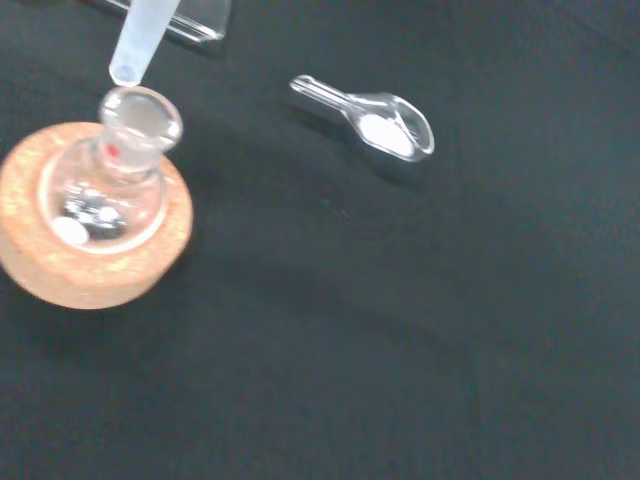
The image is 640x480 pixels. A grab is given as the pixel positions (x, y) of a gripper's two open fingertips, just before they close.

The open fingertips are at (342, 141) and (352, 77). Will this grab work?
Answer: Yes

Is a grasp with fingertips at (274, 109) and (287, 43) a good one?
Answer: No

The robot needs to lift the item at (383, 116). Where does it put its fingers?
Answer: [[359, 137], [366, 92]]

